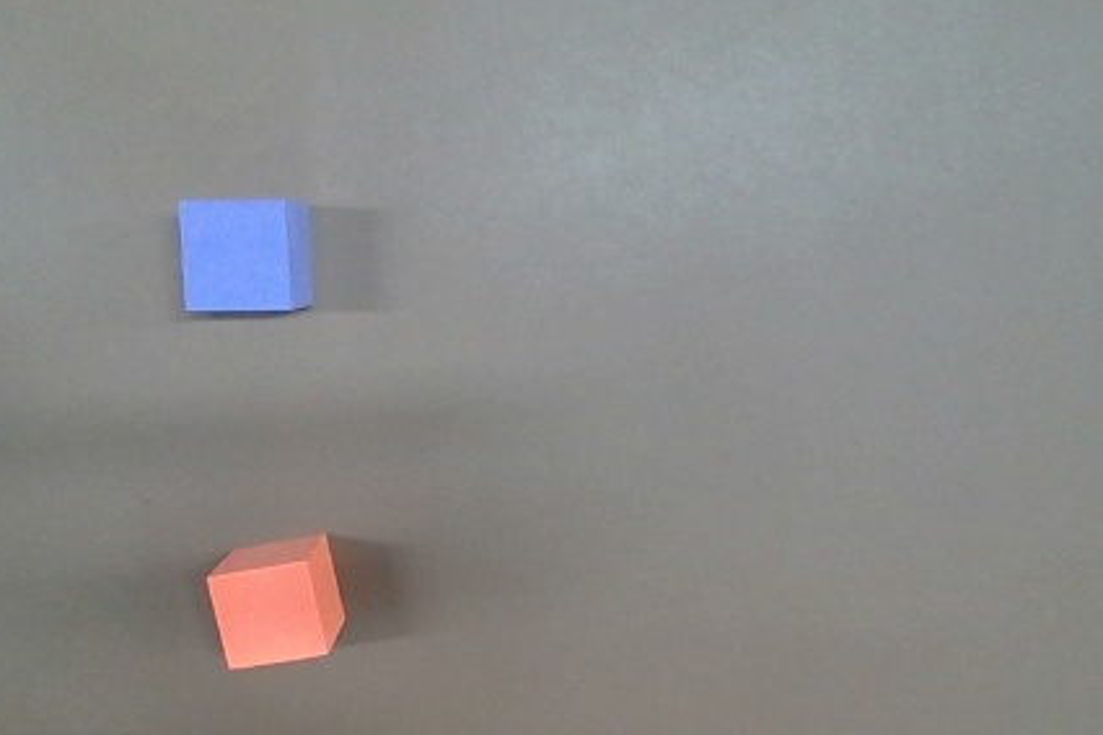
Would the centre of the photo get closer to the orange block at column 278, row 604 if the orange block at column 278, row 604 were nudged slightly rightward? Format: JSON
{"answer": "yes"}
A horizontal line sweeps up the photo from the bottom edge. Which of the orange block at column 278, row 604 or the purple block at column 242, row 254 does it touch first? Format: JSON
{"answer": "the orange block"}
